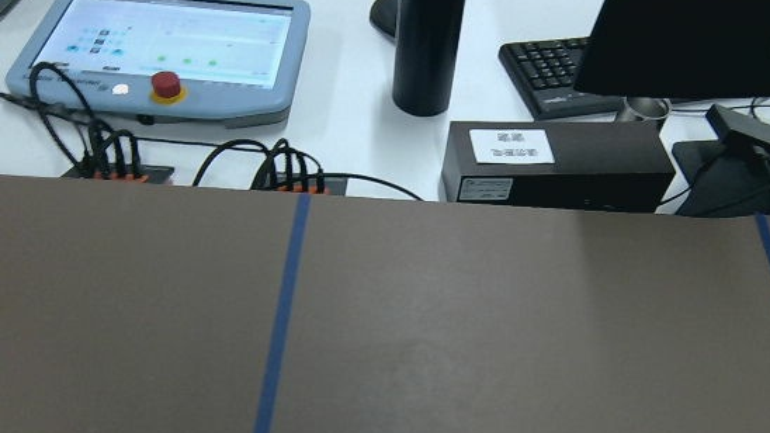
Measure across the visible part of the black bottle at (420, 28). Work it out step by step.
Real size ≈ 6.6 cm
Edges: (397, 26), (459, 32)
Size in the image = √((459 − 397)² + (32 − 26)²) = 62 px
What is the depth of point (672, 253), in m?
0.54
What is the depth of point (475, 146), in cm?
64.3
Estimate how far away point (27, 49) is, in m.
0.70
